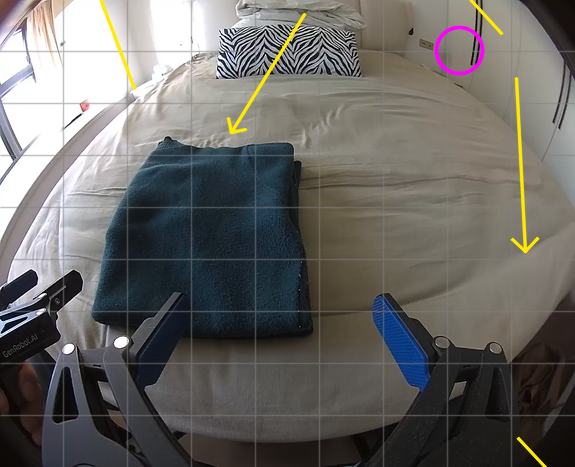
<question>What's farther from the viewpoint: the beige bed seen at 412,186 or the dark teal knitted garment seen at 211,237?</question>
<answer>The beige bed</answer>
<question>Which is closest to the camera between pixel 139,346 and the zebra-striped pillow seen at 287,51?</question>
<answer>Pixel 139,346</answer>
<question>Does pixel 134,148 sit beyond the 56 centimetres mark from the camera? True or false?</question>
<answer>False</answer>
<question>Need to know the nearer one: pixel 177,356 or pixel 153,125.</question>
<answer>Pixel 177,356</answer>
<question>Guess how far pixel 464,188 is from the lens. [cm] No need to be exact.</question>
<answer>30 centimetres</answer>
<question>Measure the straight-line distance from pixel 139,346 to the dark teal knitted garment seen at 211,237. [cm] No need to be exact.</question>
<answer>16 centimetres</answer>
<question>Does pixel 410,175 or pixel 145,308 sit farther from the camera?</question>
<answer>Pixel 410,175</answer>
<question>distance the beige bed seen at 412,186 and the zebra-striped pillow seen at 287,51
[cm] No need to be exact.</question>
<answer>70 centimetres</answer>
